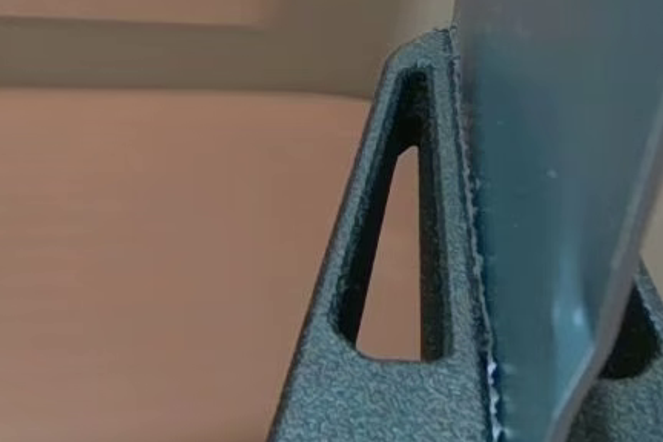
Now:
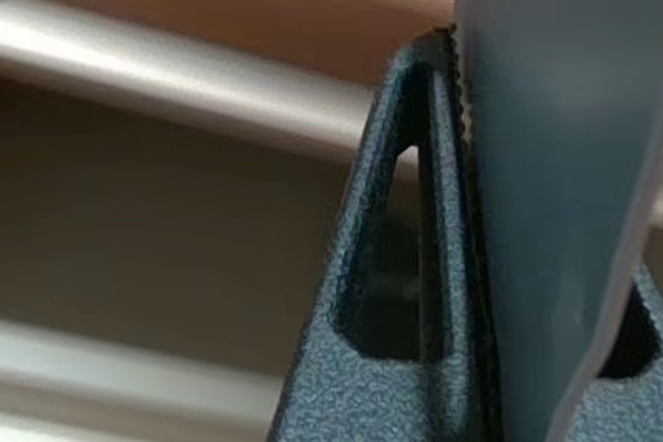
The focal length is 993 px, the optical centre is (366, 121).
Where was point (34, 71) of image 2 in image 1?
out of view
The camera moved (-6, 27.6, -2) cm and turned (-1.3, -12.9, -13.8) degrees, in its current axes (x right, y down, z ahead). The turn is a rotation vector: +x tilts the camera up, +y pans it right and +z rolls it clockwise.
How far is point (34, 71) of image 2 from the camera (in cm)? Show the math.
Same point in image 1: out of view, so can't triangulate
Depth by eye ~ 68.6 cm
